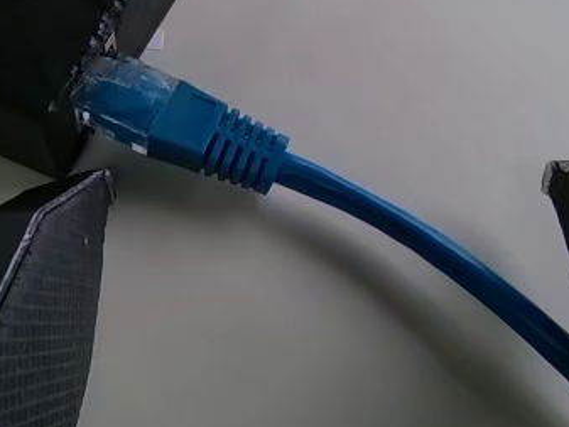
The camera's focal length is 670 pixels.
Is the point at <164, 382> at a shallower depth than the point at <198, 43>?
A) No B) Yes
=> B) Yes
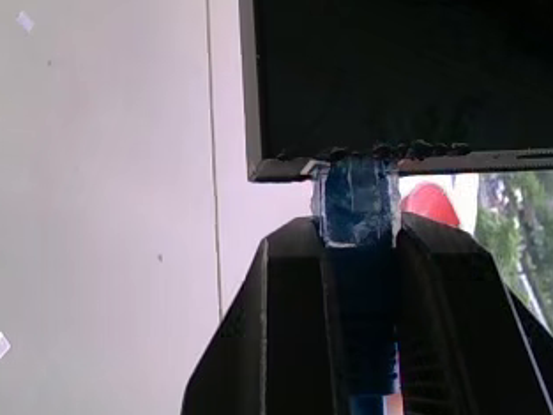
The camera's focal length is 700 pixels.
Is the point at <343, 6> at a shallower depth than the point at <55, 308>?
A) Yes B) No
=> A) Yes
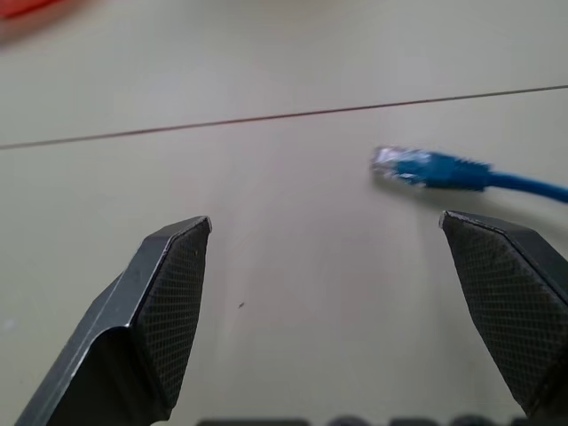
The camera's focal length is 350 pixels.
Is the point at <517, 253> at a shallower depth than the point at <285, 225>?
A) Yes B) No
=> A) Yes
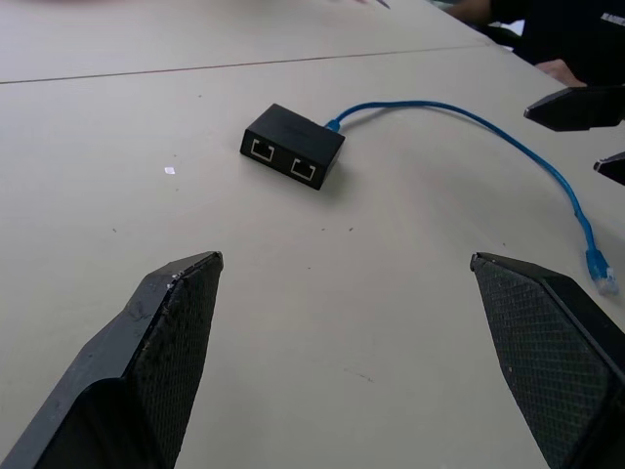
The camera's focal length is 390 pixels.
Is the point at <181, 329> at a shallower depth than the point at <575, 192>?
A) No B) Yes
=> B) Yes
